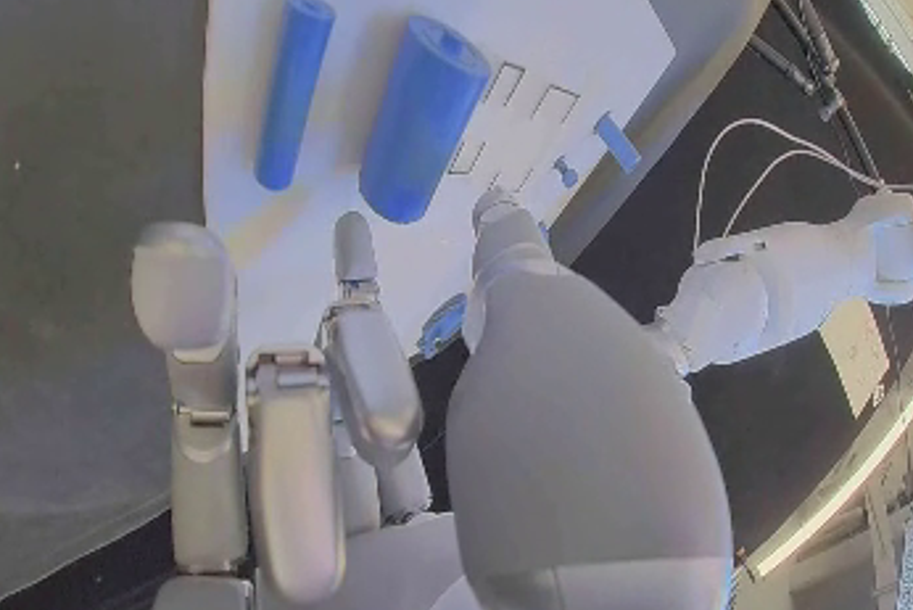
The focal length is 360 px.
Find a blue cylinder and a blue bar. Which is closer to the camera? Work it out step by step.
Blue cylinder: at (436, 85), depth ≈ 10.8 cm
Blue bar: at (608, 128), depth ≈ 25.5 cm
Comparison: 10.8 < 25.5
Answer: blue cylinder
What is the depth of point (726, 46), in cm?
38.5
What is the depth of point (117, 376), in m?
0.136
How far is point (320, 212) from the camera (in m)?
0.155
